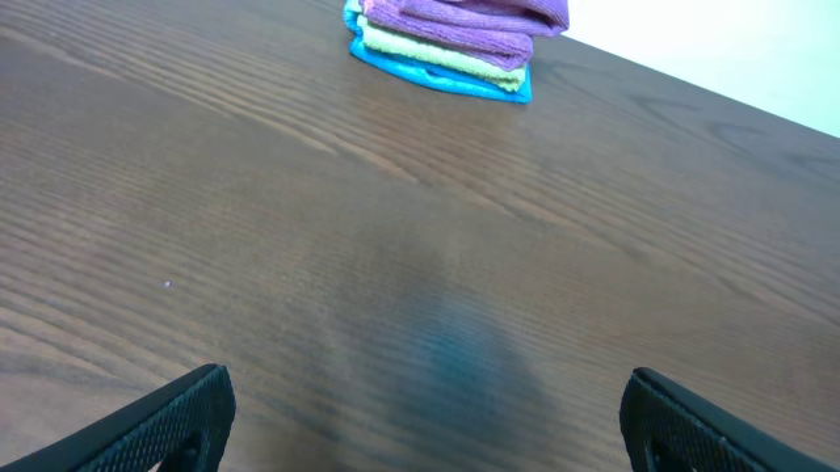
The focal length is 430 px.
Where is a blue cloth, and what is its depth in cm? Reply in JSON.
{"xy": [433, 76], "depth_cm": 37.9}
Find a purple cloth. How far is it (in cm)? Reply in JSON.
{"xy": [488, 28], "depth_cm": 35.2}
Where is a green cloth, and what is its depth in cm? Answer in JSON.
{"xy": [386, 41], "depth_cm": 35.7}
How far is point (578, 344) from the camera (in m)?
0.255
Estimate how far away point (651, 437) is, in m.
0.083
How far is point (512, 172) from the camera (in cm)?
34.0
